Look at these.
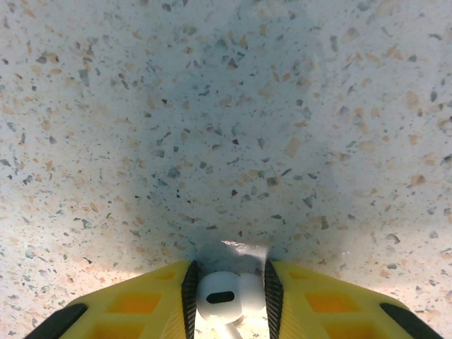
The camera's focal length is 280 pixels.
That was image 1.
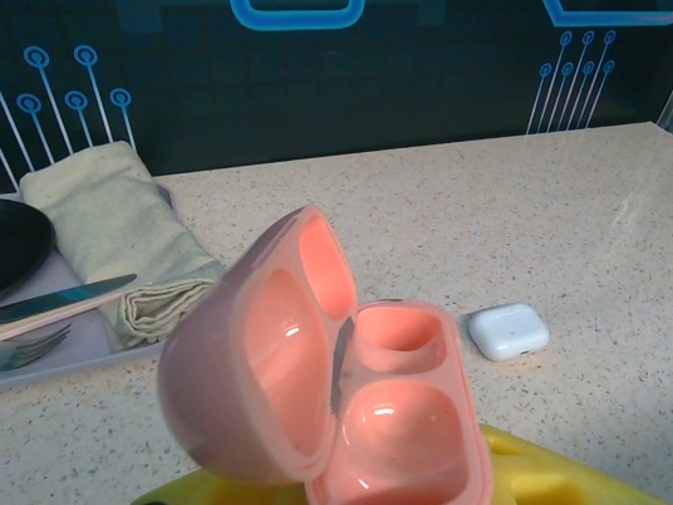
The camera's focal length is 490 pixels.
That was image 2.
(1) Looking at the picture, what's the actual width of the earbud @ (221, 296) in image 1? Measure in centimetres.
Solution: 1.4 centimeters
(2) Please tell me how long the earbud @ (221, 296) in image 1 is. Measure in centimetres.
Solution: 2.1 centimeters
